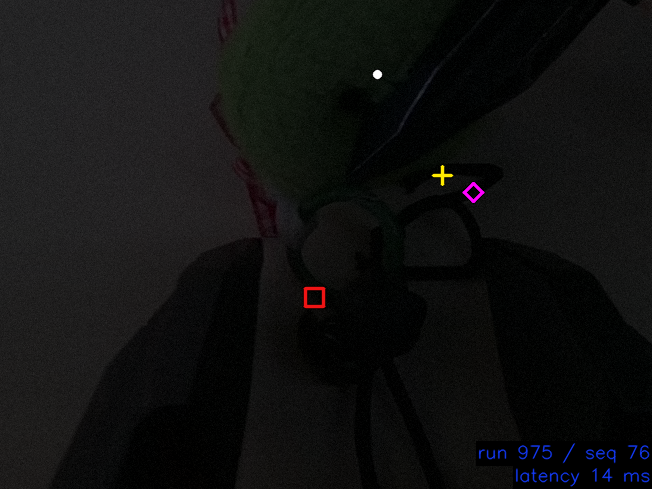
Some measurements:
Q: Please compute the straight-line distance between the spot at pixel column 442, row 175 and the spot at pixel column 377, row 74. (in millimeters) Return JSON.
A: {"estimate_mm": 38}
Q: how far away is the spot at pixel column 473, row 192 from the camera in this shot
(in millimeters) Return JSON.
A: {"estimate_mm": 117}
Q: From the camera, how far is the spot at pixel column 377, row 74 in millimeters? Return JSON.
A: {"estimate_mm": 88}
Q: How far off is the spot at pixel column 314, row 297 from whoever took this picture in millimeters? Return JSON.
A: {"estimate_mm": 109}
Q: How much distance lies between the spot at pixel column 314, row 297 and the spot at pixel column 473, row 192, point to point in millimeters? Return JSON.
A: {"estimate_mm": 41}
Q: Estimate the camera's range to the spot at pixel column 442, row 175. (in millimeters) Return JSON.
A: {"estimate_mm": 119}
